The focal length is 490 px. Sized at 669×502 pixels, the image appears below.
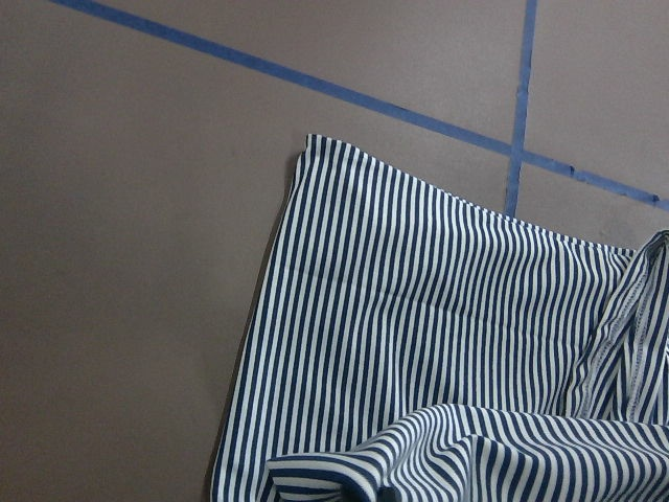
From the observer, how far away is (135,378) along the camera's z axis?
27.2 centimetres

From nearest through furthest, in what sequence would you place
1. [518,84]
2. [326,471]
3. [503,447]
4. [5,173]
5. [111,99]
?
1. [326,471]
2. [503,447]
3. [5,173]
4. [111,99]
5. [518,84]

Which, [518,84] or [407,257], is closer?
[407,257]

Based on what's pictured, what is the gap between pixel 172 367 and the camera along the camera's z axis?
0.277 m

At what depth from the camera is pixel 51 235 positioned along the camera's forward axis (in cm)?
27.8

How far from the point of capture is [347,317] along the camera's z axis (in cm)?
29.9

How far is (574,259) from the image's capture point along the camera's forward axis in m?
0.344

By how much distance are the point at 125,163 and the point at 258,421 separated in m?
0.174

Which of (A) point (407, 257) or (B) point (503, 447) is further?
(A) point (407, 257)

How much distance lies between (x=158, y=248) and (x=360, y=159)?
13.8 centimetres

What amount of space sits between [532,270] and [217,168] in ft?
0.730

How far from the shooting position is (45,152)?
0.287 m

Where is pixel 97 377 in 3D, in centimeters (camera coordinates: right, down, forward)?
(-13.1, 6.8, 26.7)

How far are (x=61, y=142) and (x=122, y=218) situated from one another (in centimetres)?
5.9

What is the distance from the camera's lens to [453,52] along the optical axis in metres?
0.375

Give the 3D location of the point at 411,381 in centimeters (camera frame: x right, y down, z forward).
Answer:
(4.7, 7.9, 30.2)

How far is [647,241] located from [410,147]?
7.21 inches

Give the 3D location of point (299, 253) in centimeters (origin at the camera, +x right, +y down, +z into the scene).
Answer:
(-2.2, 0.0, 30.3)

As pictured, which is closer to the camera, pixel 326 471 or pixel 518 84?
pixel 326 471

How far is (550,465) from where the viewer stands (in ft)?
0.804

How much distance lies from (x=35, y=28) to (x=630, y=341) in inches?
17.62

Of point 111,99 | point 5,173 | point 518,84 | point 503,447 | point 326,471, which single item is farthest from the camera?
point 518,84

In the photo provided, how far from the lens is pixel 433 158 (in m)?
0.349
